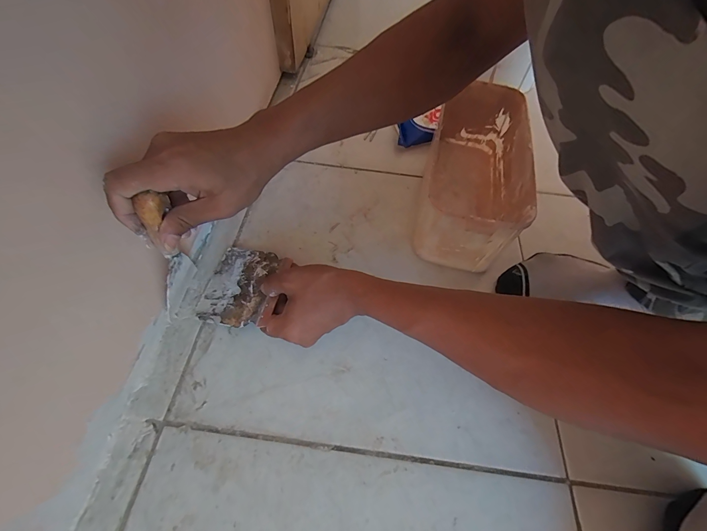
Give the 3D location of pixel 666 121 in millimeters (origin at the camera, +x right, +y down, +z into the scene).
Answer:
(160, -73, 161)

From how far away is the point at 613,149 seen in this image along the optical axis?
0.641 ft

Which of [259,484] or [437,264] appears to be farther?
[437,264]

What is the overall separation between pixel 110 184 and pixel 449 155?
1.638ft

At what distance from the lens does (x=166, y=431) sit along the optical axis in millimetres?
310

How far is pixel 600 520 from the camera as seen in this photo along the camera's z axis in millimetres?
304

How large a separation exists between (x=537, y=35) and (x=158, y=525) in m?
0.455

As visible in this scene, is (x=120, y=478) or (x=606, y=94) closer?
(x=606, y=94)

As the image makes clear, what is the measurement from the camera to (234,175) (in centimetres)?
25.3

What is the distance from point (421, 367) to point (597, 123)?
0.271 meters

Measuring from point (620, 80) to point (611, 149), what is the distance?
49mm

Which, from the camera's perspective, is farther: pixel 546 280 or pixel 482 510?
pixel 546 280

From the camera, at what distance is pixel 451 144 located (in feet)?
1.867

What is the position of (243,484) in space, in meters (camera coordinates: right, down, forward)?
(-0.101, 0.201, 0.291)

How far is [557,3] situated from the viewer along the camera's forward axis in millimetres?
154

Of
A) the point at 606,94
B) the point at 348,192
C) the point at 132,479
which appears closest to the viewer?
the point at 606,94

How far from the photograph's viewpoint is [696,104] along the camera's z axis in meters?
0.149

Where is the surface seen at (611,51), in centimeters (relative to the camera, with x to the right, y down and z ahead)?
(12.5, -10.4, 15.3)

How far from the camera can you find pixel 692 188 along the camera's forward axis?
183mm

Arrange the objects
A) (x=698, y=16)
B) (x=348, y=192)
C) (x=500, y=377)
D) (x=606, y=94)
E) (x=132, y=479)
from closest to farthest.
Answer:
1. (x=698, y=16)
2. (x=606, y=94)
3. (x=500, y=377)
4. (x=132, y=479)
5. (x=348, y=192)

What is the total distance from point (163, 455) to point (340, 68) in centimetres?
40.8

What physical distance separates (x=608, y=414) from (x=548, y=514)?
0.187 m

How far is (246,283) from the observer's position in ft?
1.265
